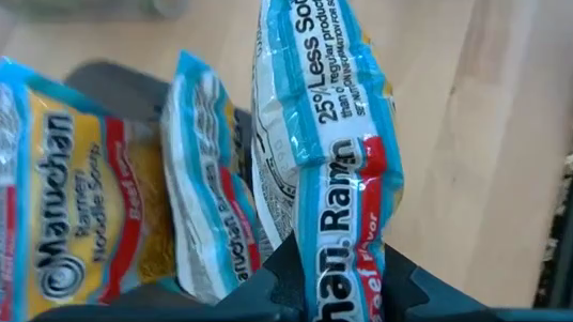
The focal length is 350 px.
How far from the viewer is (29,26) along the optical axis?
1.022 ft

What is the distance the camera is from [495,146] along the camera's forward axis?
0.858 ft

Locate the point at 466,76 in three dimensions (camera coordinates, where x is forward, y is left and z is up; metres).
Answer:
(0.272, -0.143, 0.067)

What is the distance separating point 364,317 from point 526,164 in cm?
25.7

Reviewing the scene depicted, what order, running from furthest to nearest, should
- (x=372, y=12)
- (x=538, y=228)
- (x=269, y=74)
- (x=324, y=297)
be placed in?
(x=372, y=12) → (x=538, y=228) → (x=269, y=74) → (x=324, y=297)

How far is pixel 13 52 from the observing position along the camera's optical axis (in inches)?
12.12

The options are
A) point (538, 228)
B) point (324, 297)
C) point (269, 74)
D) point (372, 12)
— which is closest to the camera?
point (324, 297)

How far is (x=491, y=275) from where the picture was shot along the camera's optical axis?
246mm

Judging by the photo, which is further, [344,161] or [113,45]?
[113,45]

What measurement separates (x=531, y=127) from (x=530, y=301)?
13.0cm

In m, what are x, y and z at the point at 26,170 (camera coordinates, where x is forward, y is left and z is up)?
(0.142, 0.106, -0.004)

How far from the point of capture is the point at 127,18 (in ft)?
1.00

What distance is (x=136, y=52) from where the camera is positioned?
298 millimetres

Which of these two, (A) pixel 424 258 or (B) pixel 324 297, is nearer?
(B) pixel 324 297

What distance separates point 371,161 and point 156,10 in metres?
0.29

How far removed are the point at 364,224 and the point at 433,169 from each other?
213mm

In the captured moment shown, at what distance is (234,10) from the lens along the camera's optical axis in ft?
0.97

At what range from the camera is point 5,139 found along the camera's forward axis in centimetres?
14.4

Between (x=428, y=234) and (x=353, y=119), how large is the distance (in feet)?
0.68

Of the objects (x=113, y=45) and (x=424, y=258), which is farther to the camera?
(x=113, y=45)

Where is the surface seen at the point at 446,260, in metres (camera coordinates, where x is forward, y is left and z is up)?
(0.250, -0.119, -0.074)

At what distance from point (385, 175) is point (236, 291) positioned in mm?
40

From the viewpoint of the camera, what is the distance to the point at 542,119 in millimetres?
262
